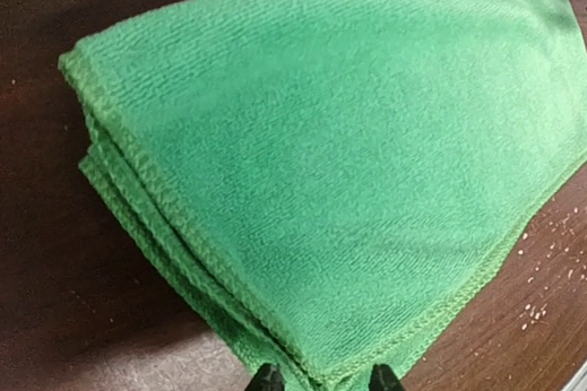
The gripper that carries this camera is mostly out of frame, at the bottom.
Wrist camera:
tool tip to the green towel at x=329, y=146, distance please
Answer in a sentence. -> Right now, the green towel is 7.4 cm from the gripper tips.
